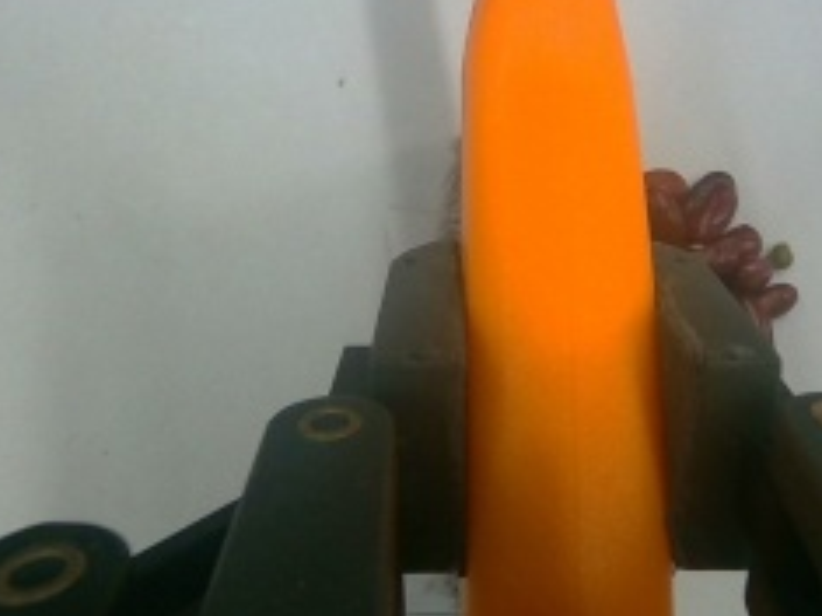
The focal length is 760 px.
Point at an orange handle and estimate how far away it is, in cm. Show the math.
Position in the image: (571, 554)
Edge pixels: (470, 315), (652, 315)
Size in pixels = 652 − 470 = 182 px
Actual size ≈ 2.0 cm
Depth = focal length × actual size / size in pixels = 760 × 2.0 / 182 = 8.4 cm
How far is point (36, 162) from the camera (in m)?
0.162
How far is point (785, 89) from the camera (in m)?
0.174
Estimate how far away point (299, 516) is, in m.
0.060
